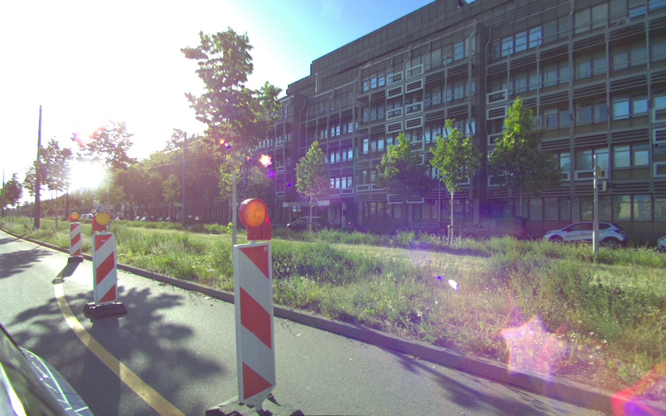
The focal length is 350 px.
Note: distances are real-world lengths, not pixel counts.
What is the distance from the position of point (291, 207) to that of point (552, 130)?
1272 inches

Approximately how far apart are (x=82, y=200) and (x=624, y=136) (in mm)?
86294

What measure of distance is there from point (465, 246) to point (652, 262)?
5913mm

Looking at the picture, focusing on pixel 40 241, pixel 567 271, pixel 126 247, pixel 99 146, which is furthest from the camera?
pixel 40 241

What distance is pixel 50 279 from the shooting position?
8123mm

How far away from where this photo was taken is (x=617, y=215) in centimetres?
2836

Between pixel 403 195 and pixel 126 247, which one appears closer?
pixel 126 247

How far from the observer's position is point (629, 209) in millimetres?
27898

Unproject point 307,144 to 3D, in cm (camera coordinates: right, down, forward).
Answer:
(-337, -1002, 5681)

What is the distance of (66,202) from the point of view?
77.2m

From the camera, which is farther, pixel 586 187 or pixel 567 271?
pixel 586 187

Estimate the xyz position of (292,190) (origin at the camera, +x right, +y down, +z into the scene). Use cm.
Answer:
(-564, -261, 5535)

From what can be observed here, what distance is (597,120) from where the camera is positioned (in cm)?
2968

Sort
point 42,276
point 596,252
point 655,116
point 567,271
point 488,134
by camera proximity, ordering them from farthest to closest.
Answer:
point 488,134, point 655,116, point 596,252, point 42,276, point 567,271

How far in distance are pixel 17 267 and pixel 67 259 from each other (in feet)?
5.57

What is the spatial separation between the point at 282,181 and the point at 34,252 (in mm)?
44089

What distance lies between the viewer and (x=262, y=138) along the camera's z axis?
330 inches

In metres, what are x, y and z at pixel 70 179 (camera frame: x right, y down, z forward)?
(-16.46, -1.69, 22.16)

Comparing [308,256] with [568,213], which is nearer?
[308,256]

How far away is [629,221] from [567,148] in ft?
24.2

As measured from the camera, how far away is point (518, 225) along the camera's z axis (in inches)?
878

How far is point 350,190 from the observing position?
49611mm

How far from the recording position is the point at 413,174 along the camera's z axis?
30.5m
